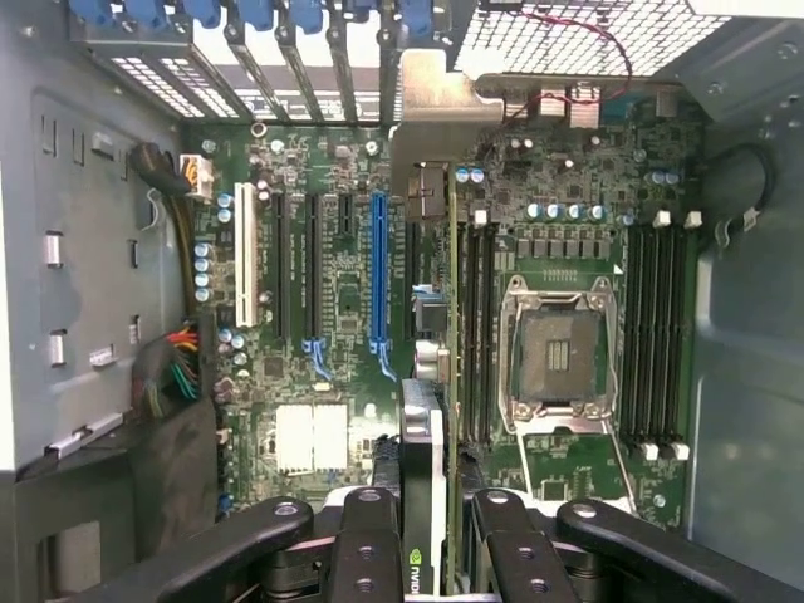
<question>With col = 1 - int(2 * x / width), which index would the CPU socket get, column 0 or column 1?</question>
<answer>Column 0.</answer>
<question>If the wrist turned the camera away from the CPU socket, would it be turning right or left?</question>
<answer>Left.</answer>
